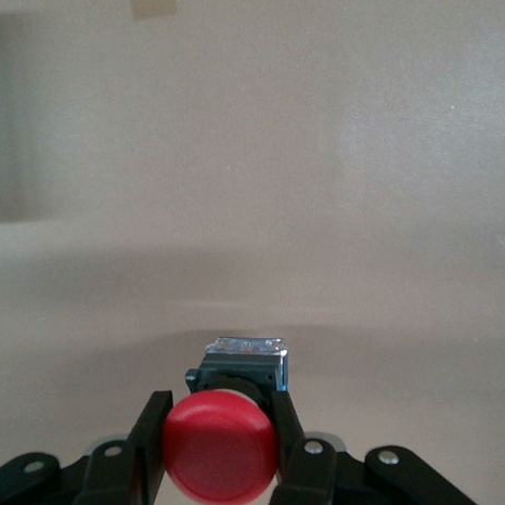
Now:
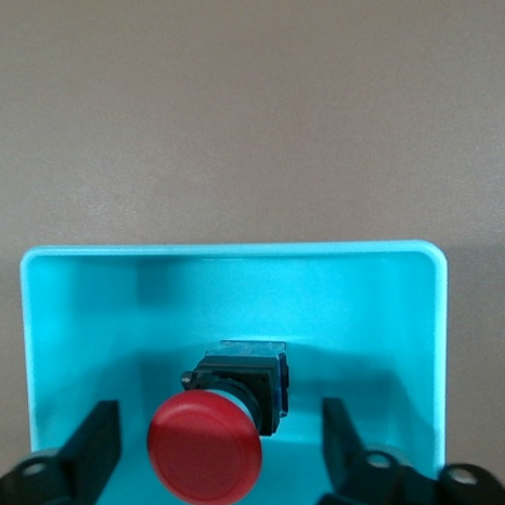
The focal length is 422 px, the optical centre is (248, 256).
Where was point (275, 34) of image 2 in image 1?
out of view
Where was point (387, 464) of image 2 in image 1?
on the gripper
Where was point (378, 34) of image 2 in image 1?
out of view
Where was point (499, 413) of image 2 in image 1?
[26, 153]
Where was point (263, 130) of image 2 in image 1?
out of view
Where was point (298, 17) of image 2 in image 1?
out of view
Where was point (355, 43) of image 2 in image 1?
out of view
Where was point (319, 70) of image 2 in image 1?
out of view
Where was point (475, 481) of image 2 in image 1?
on the gripper
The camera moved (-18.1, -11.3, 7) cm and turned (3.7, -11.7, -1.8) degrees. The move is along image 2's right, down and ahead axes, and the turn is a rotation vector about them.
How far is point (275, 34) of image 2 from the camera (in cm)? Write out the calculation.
Match in image 1: out of view, so can't triangulate
Depth by eye ≈ 19.3 cm
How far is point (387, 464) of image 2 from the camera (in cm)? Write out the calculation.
Match in image 1: it moves with the camera, so can't triangulate
Depth by eye ≈ 10.7 cm
